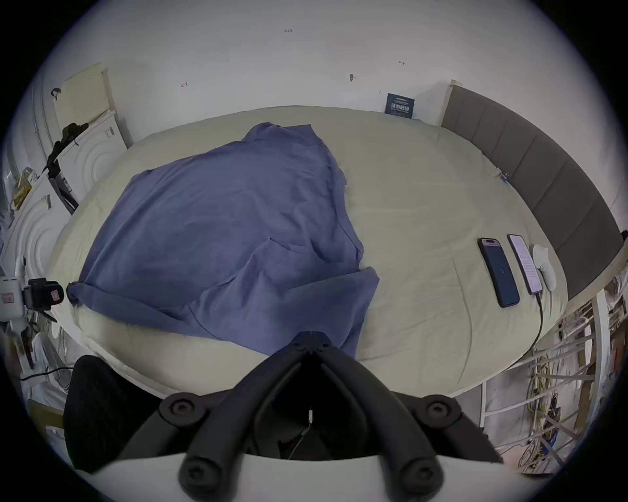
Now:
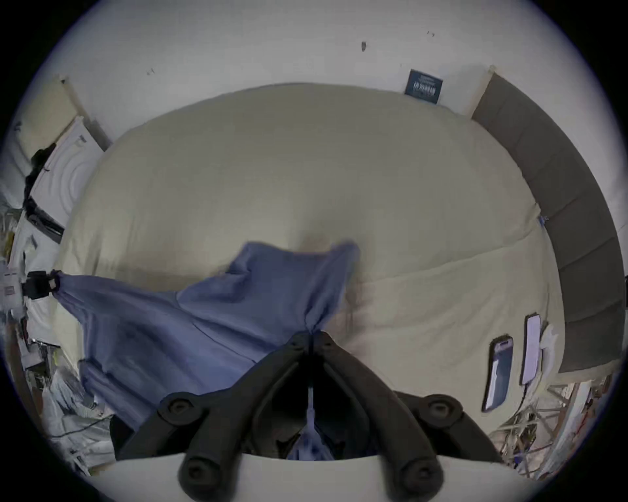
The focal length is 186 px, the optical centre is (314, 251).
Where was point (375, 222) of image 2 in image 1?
[360, 161]
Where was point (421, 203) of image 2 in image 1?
[392, 156]
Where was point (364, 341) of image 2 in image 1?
[361, 213]
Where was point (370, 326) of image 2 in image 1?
[364, 205]
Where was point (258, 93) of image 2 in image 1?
[271, 110]
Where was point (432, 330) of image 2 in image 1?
[415, 215]
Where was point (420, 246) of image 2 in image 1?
[393, 172]
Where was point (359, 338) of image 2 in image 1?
[357, 211]
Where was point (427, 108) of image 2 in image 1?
[401, 119]
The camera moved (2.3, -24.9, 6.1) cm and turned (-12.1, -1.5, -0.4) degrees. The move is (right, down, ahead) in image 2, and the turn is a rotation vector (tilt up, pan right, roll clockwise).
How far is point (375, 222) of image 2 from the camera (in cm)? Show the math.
In image 1: (360, 161)
Lens distortion: too large to triangulate
Depth by eye ~ 28.6 cm
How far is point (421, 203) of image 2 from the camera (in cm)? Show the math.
In image 1: (392, 156)
Lens distortion: too large to triangulate
Depth by eye ~ 30.1 cm
